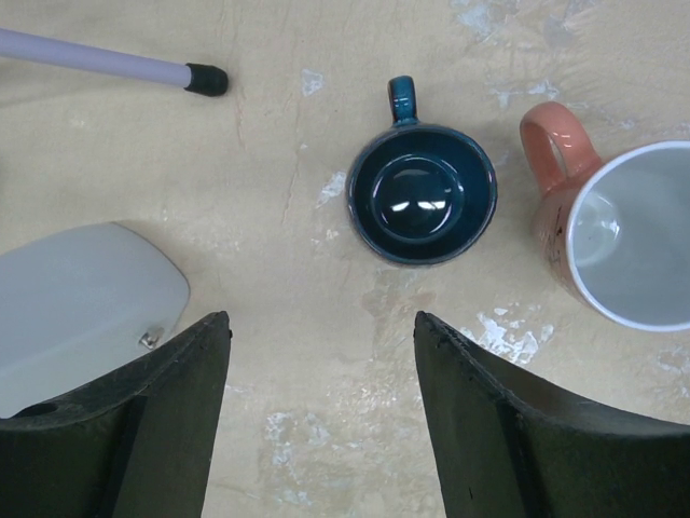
- what depth is pixel column 176, row 385 at
I need it in cm.
- roughly 9.4 cm
- Of the orange mug at column 661, row 231 and the blue mug at column 421, row 194, is the latter farther from the camera? Reply YES or NO.
- YES
- Give me the depth of pixel column 507, row 345. I need it in cm.
- roughly 31.5 cm
- does pixel column 682, row 159 sit closer to the lens than pixel column 221, row 23 does
Reply YES or NO.
- YES
